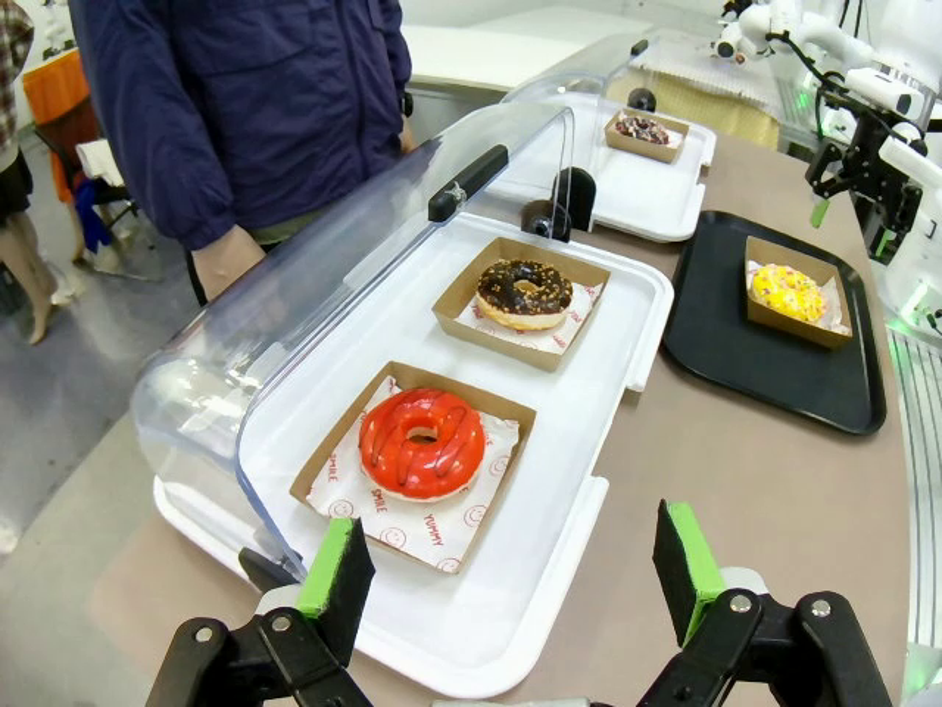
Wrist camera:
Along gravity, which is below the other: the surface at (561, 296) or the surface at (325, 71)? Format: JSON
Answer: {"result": "surface at (561, 296)"}
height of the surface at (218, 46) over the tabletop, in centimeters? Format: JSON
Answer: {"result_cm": 24.8}
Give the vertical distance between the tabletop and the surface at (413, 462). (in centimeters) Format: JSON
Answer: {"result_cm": 4.0}
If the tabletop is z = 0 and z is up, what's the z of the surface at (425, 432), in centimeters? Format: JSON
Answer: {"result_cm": 3.6}
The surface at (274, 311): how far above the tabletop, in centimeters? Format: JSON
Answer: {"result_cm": 18.0}
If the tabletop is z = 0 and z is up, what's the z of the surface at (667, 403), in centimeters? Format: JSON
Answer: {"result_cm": 0.0}
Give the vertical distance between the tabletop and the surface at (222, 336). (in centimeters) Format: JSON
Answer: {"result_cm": 17.5}
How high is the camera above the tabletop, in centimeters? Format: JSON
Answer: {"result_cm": 35.1}
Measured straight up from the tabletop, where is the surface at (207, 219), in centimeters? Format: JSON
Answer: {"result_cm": 6.8}
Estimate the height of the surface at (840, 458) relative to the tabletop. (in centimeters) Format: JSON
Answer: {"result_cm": 0.0}
